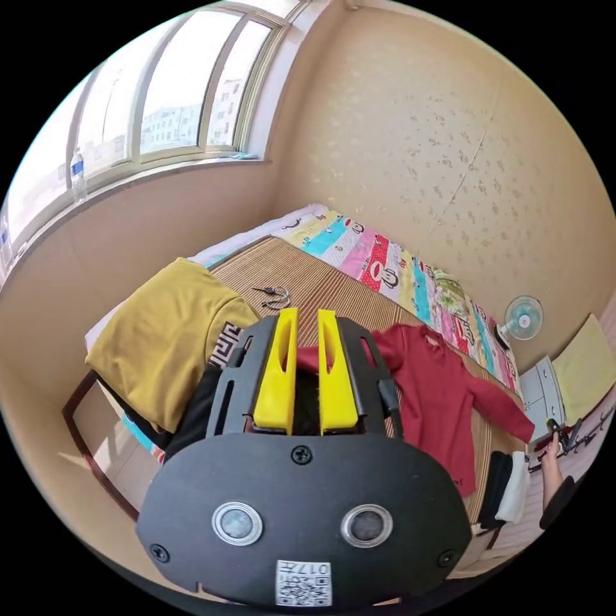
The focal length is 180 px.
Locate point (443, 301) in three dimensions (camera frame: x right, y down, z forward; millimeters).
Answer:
(845, -76, 979)

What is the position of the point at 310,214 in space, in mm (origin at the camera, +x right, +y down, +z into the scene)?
(-4, -663, 1107)

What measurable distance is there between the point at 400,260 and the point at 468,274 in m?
0.67

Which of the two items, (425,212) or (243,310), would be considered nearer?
(243,310)

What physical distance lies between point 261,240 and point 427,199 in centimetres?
114.9

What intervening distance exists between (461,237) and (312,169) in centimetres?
124.4

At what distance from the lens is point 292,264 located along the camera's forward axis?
735mm

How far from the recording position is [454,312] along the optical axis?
93.9 cm

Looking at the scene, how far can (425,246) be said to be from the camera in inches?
45.91

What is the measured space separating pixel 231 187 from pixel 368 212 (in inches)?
38.96

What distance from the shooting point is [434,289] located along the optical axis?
1045mm

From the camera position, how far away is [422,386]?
51.7 centimetres

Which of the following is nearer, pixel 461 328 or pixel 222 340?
pixel 222 340

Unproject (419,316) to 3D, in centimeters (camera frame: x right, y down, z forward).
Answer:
(51.9, 1.4, 78.0)

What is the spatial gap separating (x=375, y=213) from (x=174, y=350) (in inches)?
56.56

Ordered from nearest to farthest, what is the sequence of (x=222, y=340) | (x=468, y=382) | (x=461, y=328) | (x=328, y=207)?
(x=222, y=340) < (x=468, y=382) < (x=461, y=328) < (x=328, y=207)

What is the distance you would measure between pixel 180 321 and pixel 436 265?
159.0cm

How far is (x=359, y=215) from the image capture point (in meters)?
1.25

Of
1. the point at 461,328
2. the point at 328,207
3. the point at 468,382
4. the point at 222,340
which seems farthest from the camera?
the point at 328,207

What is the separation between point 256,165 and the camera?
0.97m

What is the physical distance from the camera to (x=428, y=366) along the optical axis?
1.898ft

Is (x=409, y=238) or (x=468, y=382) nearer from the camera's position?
(x=468, y=382)

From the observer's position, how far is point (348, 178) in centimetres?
110.2
